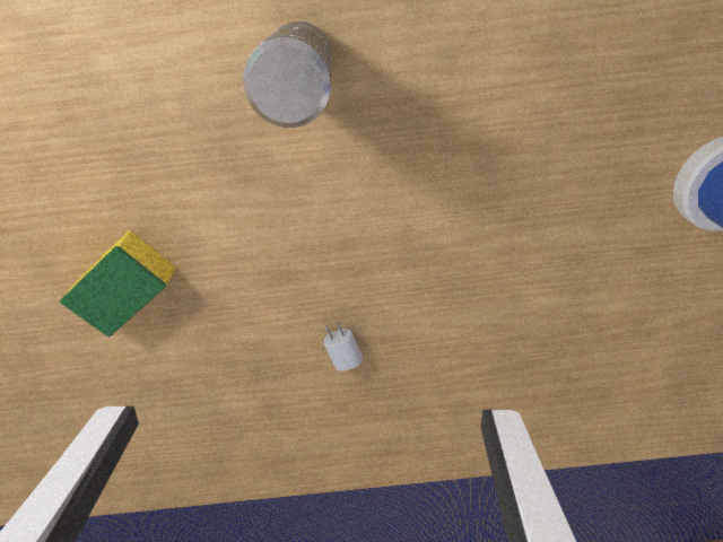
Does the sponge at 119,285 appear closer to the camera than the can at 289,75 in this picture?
No.
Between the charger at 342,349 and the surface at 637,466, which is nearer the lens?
The surface at 637,466 and the charger at 342,349 differ in depth, and the closer of them is the charger at 342,349.
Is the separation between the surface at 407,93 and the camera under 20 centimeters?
No.
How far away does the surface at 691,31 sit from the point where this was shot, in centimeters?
The distance between the lens and the surface at 691,31 is 43.6 centimeters.
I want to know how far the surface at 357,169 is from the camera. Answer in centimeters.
The depth of the surface at 357,169 is 48.4 centimeters.
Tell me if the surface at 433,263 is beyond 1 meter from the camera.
No.
